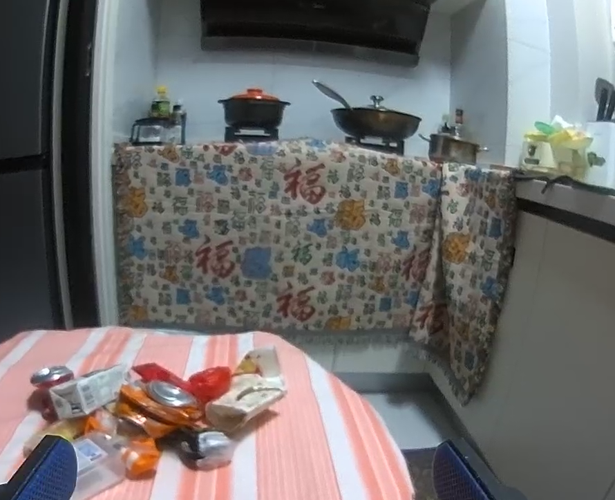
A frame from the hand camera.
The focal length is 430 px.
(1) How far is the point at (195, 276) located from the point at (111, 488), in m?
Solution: 0.906 m
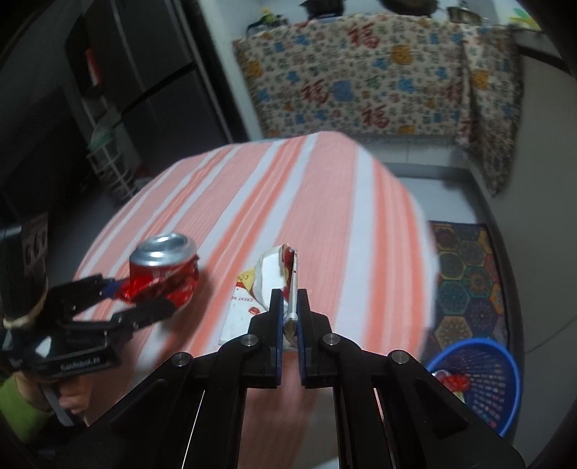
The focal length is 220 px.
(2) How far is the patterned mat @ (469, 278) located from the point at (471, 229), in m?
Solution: 0.247 m
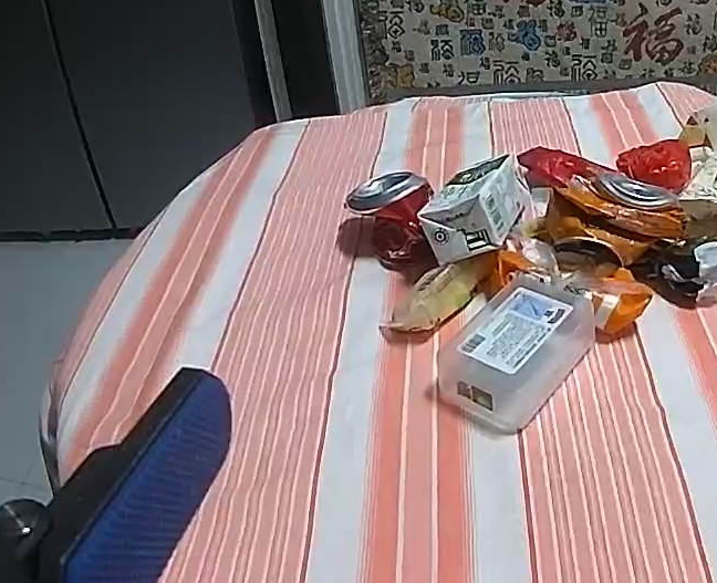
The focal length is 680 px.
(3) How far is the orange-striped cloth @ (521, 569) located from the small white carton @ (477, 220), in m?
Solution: 0.222 m
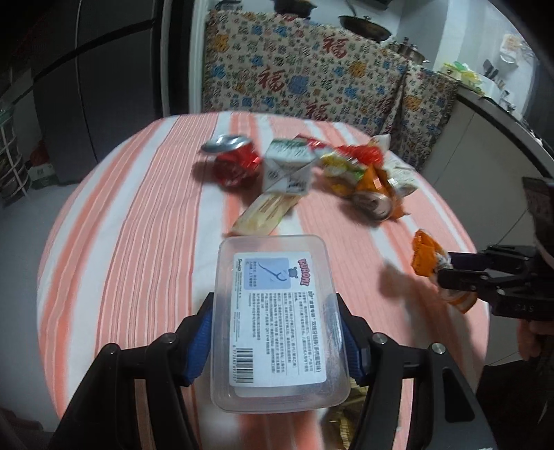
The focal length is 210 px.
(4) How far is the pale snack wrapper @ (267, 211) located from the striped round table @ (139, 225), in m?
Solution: 0.136 m
